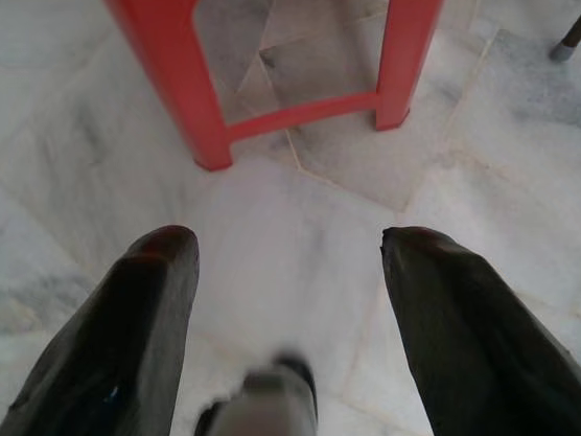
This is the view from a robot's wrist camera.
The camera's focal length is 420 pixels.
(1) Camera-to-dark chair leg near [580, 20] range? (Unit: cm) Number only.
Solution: 60.2
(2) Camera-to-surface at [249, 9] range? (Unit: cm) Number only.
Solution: 68.9
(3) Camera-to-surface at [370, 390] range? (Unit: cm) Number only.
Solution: 62.6
